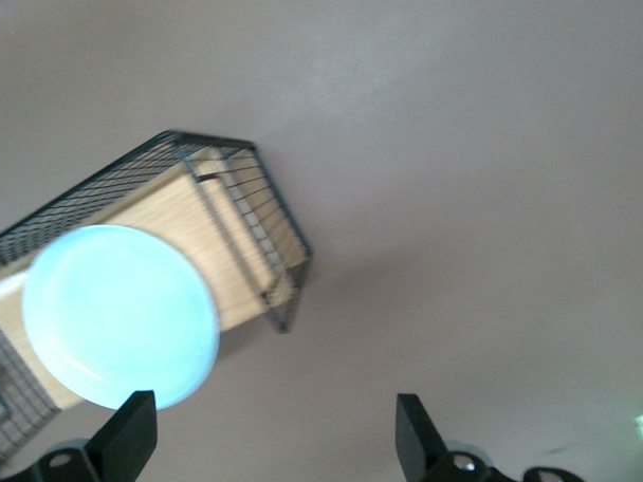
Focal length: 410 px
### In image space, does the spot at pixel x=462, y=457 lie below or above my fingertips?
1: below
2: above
1

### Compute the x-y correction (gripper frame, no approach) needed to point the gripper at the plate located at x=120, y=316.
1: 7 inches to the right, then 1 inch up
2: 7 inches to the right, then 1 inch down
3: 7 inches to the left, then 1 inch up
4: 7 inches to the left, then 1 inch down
4

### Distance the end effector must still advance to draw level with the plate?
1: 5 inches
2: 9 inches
2

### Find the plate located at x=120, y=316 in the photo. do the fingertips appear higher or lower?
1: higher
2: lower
2

